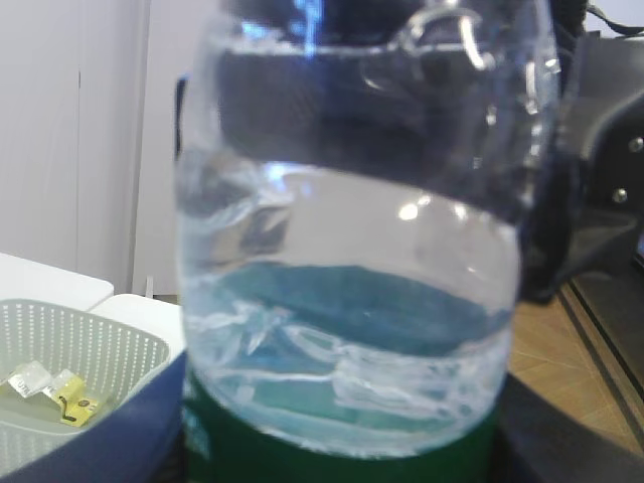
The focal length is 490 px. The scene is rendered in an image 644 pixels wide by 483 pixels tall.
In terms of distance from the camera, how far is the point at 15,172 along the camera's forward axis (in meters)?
1.32

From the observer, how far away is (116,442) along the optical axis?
71 millimetres

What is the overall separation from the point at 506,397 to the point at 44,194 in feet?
5.27

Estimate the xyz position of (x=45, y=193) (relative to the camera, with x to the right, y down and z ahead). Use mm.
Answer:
(-804, -92, 1454)

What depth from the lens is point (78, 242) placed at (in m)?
1.68

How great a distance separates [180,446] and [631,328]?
2565 millimetres

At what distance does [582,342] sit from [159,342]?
6.907 ft

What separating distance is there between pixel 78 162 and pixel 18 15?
477mm

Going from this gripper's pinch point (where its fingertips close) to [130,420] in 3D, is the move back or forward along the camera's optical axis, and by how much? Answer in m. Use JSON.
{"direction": "back", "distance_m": 0.043}

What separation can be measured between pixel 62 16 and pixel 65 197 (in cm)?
52.7

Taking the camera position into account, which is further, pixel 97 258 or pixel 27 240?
pixel 97 258

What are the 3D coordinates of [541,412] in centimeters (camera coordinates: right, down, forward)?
(3.5, 3.0, 7.9)

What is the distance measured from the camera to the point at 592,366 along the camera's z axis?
196.4 centimetres

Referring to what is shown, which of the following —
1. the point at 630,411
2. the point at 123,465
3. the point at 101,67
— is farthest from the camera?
the point at 630,411

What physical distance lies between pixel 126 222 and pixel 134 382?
5.092 feet

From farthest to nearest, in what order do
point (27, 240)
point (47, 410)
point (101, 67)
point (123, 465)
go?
1. point (101, 67)
2. point (27, 240)
3. point (47, 410)
4. point (123, 465)

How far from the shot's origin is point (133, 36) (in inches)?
66.02

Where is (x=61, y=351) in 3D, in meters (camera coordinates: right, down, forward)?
(-0.278, 0.135, 0.533)

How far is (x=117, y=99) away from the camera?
167.9 cm

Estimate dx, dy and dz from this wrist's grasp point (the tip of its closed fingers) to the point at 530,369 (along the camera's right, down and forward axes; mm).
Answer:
(779, 511, 1750)

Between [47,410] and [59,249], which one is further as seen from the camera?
[59,249]

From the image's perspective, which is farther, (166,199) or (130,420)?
(166,199)

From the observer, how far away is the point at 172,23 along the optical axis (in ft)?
5.50

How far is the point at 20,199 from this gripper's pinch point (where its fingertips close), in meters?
1.49

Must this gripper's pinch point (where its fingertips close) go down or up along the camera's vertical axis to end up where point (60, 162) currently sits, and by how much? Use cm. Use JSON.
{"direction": "up", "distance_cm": 21.8}

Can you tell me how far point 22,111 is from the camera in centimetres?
128.7

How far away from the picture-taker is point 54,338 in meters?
0.53
